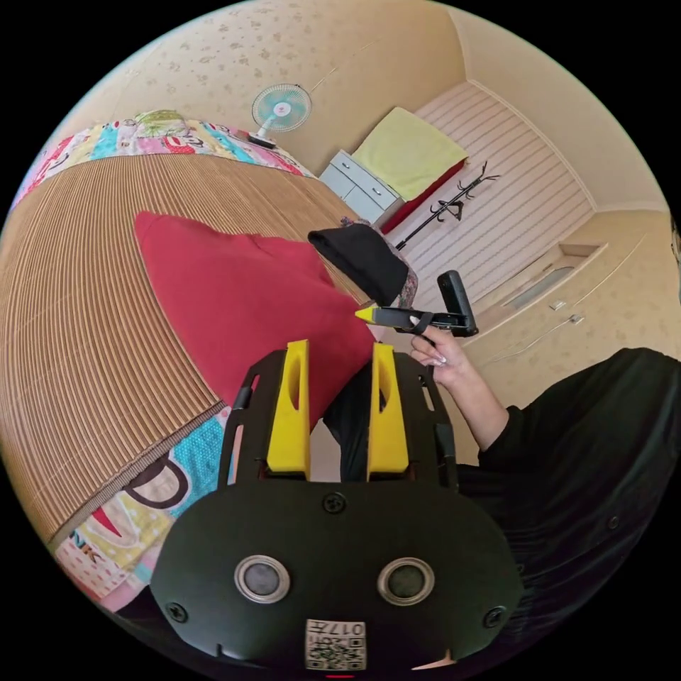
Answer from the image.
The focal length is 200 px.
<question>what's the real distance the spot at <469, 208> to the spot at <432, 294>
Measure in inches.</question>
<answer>about 57.9 inches</answer>
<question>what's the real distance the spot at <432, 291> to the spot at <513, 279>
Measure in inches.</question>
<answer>about 53.3 inches</answer>
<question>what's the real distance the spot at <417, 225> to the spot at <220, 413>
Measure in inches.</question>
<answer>about 125.7 inches</answer>
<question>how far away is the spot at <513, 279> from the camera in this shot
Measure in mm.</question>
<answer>about 2312 millimeters</answer>
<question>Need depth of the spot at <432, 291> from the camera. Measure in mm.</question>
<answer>about 2979 millimeters</answer>
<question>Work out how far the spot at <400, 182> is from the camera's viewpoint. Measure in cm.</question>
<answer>about 204.7 centimeters</answer>
